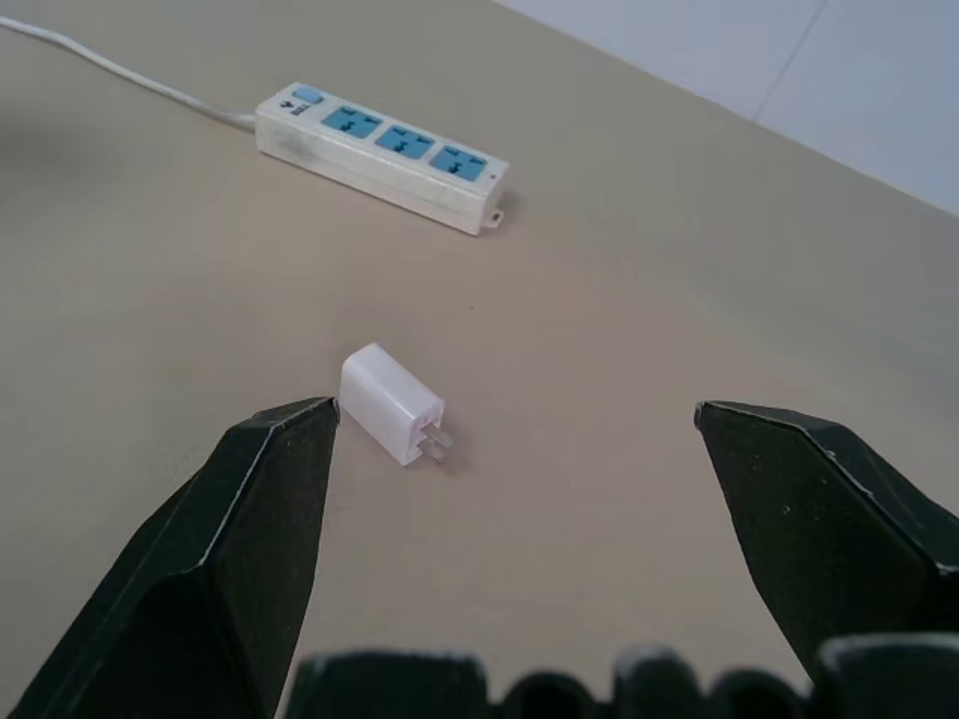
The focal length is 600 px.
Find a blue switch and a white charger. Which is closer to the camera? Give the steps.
Blue switch: pixel (304, 93), depth ≈ 37.5 cm
White charger: pixel (381, 396), depth ≈ 23.3 cm
Comparison: 23.3 < 37.5
Closer: white charger
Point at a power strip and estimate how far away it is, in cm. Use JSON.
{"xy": [327, 135], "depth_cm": 35.2}
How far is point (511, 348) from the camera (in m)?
0.309
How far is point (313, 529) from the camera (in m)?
0.090
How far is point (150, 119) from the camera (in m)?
0.370
